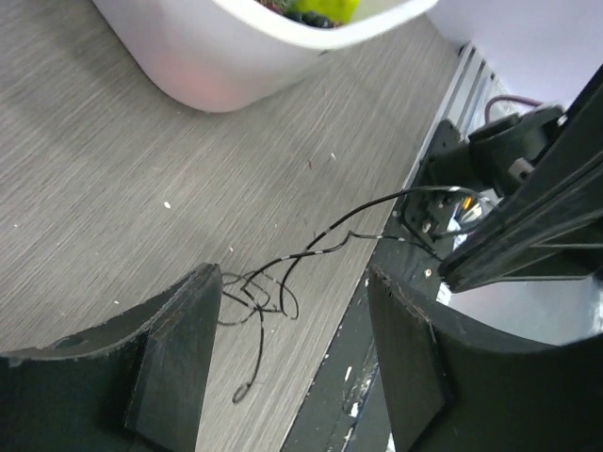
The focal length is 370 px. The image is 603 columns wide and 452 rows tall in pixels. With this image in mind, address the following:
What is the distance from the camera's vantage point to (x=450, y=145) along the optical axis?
51.2 centimetres

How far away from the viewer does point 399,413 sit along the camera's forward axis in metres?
0.10

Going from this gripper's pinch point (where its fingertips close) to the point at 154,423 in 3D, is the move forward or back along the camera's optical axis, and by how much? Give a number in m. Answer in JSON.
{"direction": "back", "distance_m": 0.068}

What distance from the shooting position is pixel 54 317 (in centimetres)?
23.2

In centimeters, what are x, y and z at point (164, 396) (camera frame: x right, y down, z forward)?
(-3.3, 4.0, 8.7)

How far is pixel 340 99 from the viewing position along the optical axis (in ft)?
1.39

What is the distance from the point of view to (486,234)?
15.7 centimetres

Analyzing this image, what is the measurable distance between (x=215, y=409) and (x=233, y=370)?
0.097 ft

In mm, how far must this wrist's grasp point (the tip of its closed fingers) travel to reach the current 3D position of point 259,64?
153

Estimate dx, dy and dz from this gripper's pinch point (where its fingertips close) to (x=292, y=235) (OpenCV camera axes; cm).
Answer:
(-0.6, -1.1, 19.6)

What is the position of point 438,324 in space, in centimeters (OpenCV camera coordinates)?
(3.2, 2.2, 8.5)

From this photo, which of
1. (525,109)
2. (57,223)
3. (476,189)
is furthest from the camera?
(525,109)

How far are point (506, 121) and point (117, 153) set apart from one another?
0.36 m

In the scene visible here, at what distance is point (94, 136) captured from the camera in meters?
0.27

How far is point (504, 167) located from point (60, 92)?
1.299 ft

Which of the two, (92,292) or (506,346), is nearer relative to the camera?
(506,346)

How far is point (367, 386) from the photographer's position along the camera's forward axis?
35.5 cm

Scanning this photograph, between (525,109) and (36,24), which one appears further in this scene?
(525,109)

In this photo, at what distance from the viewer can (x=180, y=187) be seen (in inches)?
11.65

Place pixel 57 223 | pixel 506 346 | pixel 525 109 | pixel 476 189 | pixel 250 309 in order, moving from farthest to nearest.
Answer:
pixel 525 109 > pixel 476 189 > pixel 250 309 > pixel 57 223 > pixel 506 346

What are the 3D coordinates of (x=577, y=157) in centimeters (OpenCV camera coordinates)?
(10.9, -2.8, 14.5)

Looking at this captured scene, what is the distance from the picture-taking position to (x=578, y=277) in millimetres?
179

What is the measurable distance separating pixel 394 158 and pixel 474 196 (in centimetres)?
14.9

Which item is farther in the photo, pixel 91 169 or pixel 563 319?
pixel 563 319

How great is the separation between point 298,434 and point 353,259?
168 mm

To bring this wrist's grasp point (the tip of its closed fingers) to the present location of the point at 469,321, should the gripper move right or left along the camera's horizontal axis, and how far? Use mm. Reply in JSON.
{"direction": "right", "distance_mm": 44}

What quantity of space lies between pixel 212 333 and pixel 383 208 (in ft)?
1.05
